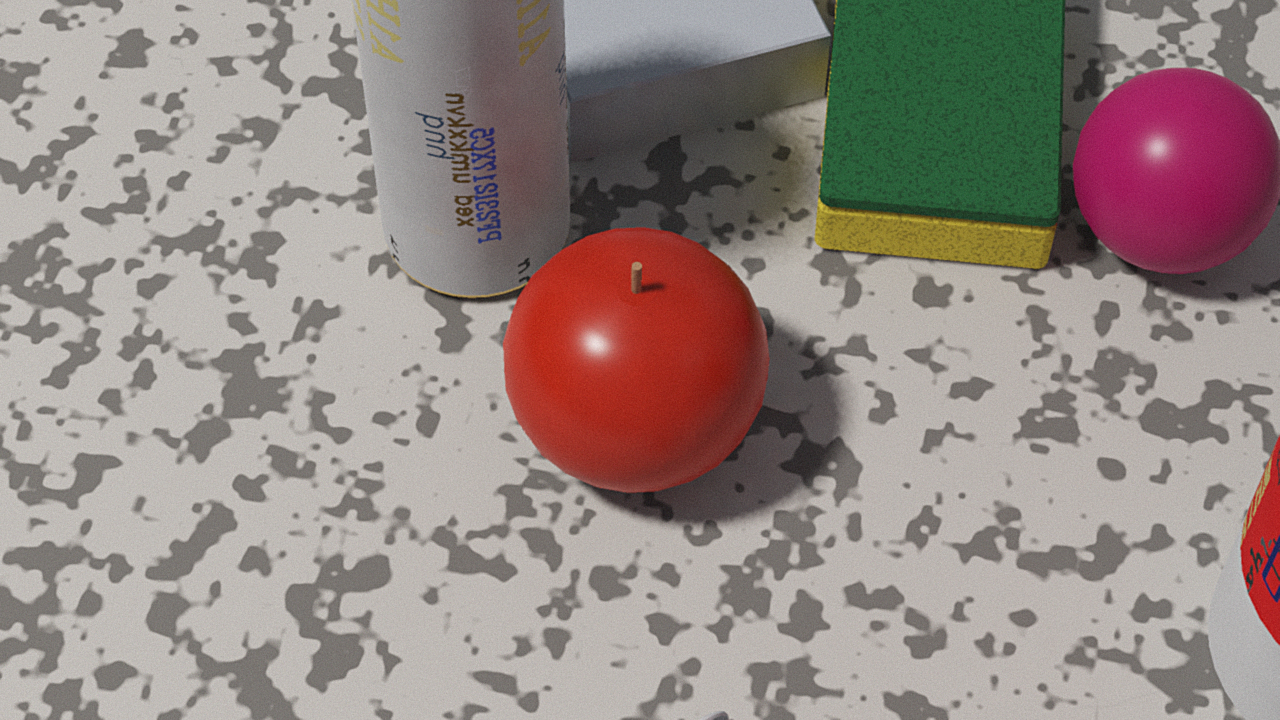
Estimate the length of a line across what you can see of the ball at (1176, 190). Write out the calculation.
Physical size ≈ 5.6 cm
Endpoints: (1176, 67), (1176, 273)
Apparent size = 273 - 67 = 206 px
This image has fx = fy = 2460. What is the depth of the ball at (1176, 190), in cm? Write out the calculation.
Distance from the camera = focal length × physical size / apparent size = 2460 × 5.6 / 206 = 66.9 cm
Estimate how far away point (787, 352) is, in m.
0.68
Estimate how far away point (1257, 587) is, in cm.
58.6
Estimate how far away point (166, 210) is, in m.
0.70
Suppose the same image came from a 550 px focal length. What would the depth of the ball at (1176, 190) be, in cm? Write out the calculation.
Distance from the camera = focal length × physical size / apparent size = 550 × 5.6 / 206 = 15.0 cm
